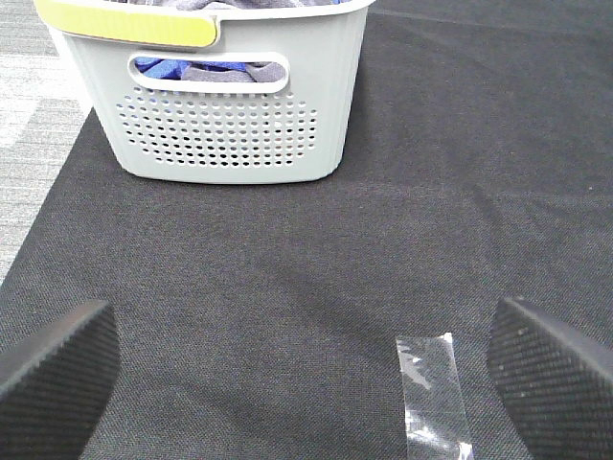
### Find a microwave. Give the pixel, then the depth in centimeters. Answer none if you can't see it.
none

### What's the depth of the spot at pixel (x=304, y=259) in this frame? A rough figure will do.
42 centimeters

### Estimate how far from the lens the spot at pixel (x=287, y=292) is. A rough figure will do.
40 centimeters

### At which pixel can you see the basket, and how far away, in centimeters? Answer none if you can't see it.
(x=230, y=144), 42 centimeters

